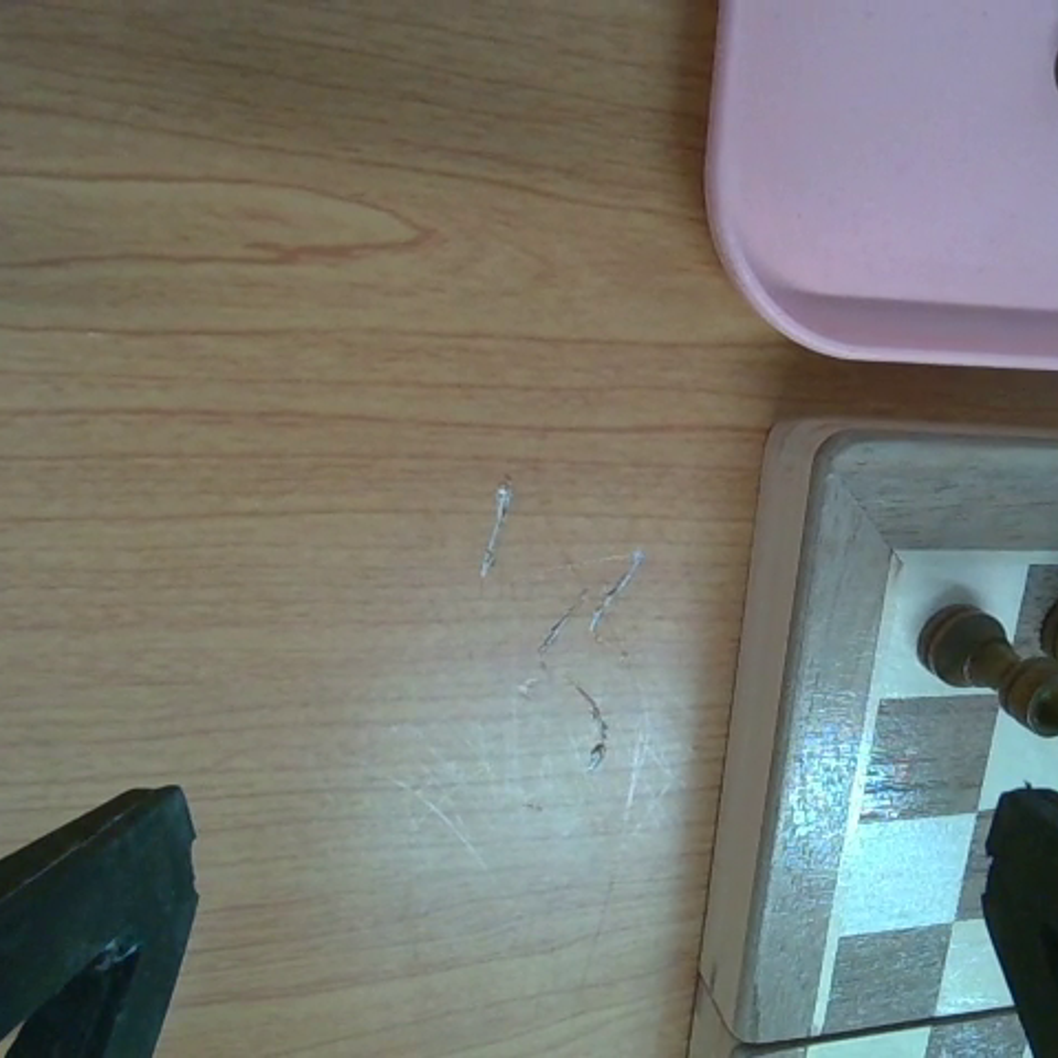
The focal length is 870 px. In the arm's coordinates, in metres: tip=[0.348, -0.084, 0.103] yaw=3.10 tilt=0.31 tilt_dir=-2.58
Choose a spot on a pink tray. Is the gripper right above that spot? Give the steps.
Pink tray: pixel (918, 208)
Spot straight below the gripper: (480, 589)
Offset right in the picture ≈ 0.092 m
Offset up in the picture ≈ 0.077 m
Picture right, in the arm's axes = (cos(yaw), sin(yaw)) = (cos(3.10), sin(3.10)) = (-0.999, 0.042)
Picture up, in the arm's axes = (-sin(yaw), cos(yaw)) = (-0.042, -0.999)
Move = offset right × picture right + offset up × picture up = 0.092 × (-0.999, 0.042) + 0.077 × (-0.042, -0.999) = (-0.095, -0.073) m
Target = tip + move = (0.348, -0.084) + (-0.095, -0.073) = (0.253, -0.157) m
Distance to move = √((-0.095)² + (-0.073)²) = 0.120 m
Lined up (within 0.02 m)? 0.120 ≥ 0.02, so no
